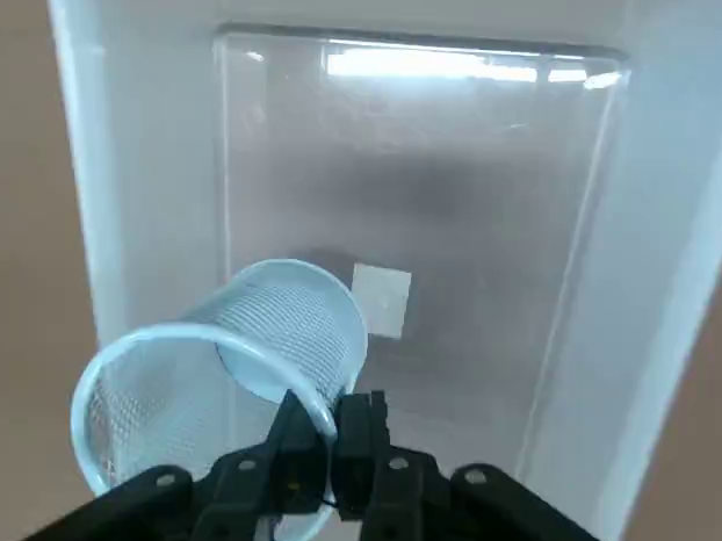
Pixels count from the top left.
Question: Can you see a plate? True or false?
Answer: false

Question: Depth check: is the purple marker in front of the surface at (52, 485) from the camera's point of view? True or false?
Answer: I don't see a purple marker.

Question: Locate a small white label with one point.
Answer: (383, 296)

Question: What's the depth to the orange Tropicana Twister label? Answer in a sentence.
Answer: There isn't an orange Tropicana Twister label in this view.

